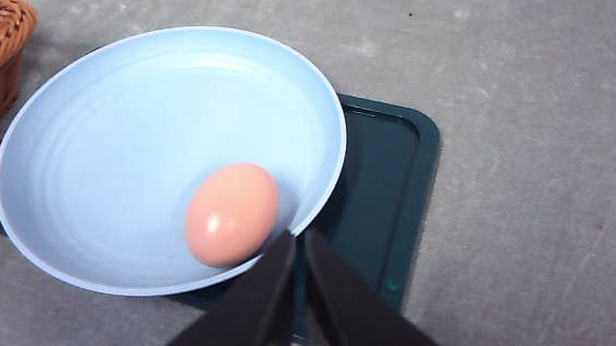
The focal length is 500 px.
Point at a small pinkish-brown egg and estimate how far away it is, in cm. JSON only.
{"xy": [231, 214], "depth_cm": 24.0}
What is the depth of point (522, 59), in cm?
36.6
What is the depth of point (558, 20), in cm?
39.6
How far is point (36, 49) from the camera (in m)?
0.397
